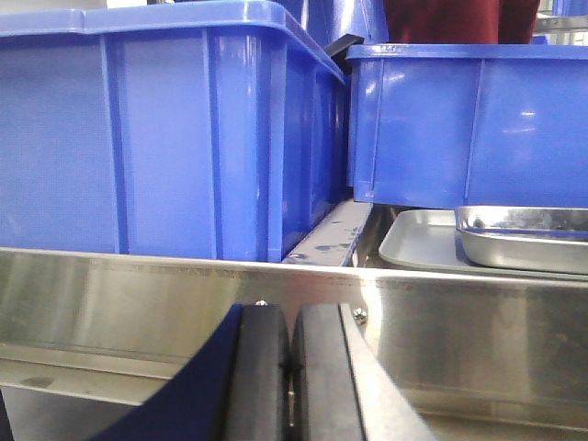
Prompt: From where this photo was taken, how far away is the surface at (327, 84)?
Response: 17.6 in or so.

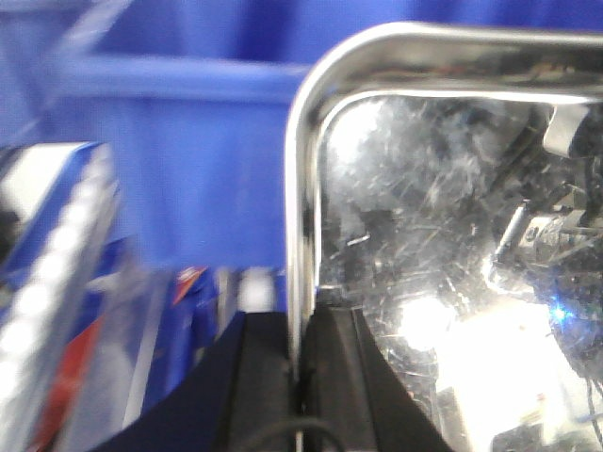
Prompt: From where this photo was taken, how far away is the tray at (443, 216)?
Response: 5.9 in or so.

